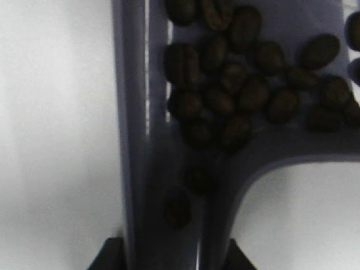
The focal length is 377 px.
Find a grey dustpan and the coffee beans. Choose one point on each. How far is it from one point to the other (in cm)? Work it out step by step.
Grey dustpan: pixel (160, 154), depth ~ 12.6 cm
Coffee beans: pixel (260, 69), depth ~ 11.7 cm
Gap across the image ~ 4.0 cm
Depth gap = 12.6 - 11.7 = 0.9 cm
Distance = sqrt(gap across the image**2 + depth gap**2) = sqrt(4.0**2 + 0.9**2) = 4.1 cm
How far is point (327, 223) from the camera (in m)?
0.13
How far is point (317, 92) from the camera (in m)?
0.12
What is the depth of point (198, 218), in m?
0.13
